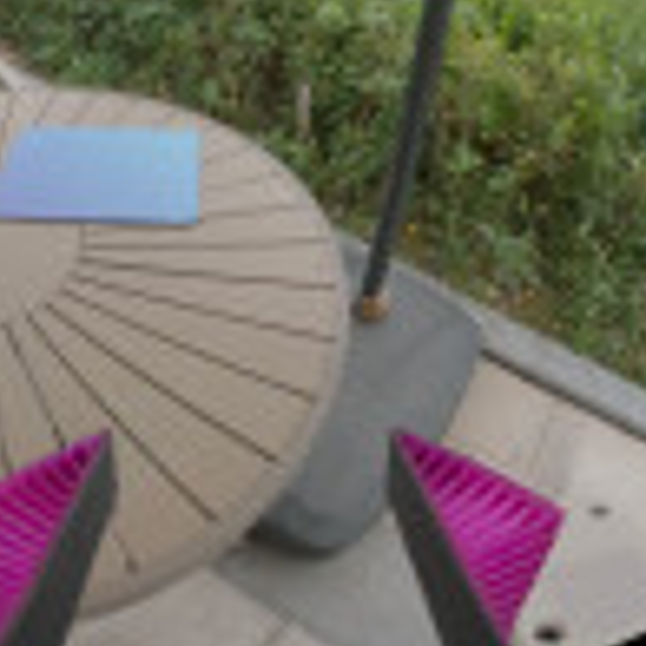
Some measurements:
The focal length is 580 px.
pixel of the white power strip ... no white power strip in view
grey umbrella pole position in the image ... (425,82)
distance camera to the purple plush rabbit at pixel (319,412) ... not in view
